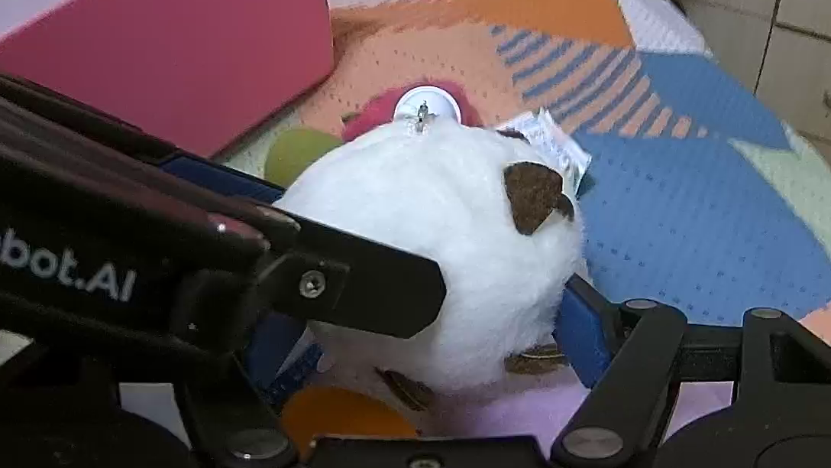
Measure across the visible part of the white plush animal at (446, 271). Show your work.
Physical span ≈ 6.4 cm
Edges: (403, 120), (480, 385)
Span in pixels = √((480 − 403)² + (385 − 120)²) = 276 px
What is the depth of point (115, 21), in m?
0.207
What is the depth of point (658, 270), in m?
0.216
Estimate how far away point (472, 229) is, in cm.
11.6
